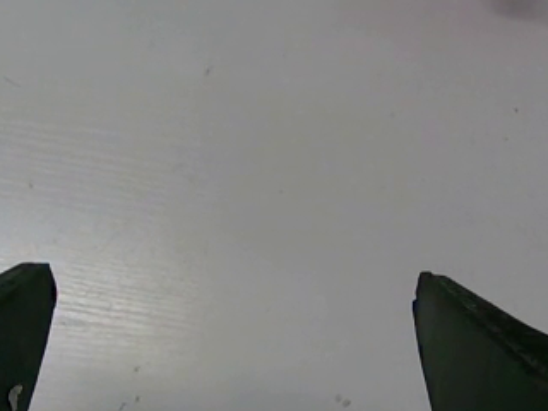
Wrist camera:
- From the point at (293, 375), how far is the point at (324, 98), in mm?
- 171 millimetres
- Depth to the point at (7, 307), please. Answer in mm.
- 124 millimetres
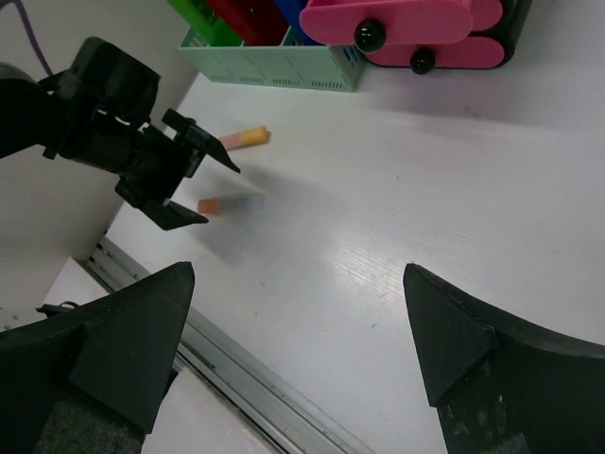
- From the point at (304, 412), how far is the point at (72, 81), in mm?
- 407 millimetres
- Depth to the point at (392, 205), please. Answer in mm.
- 445 millimetres
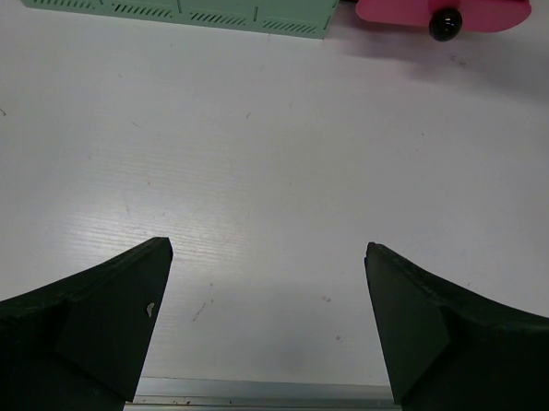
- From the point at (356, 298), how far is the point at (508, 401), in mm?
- 327 millimetres
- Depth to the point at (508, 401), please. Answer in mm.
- 59 millimetres
